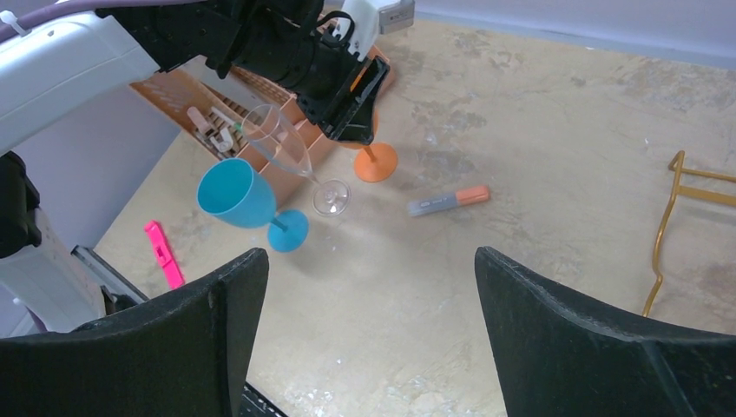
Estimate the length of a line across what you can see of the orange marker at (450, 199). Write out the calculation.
True span ≈ 11.9 cm
Edge pixels: (408, 209), (489, 191)
Span in the image = √((489 − 408)² + (209 − 191)²) = 83 px
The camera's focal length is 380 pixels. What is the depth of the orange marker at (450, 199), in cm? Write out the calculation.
Depth = focal length × true span ÷ span in the image = 380 × 11.9 ÷ 83 = 54.5 cm
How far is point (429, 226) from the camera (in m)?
0.556
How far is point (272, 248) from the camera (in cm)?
62.4
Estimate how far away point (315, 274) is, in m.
0.580
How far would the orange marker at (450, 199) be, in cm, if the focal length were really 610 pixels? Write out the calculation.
Depth = focal length × true span ÷ span in the image = 610 × 11.9 ÷ 83 = 87.5 cm
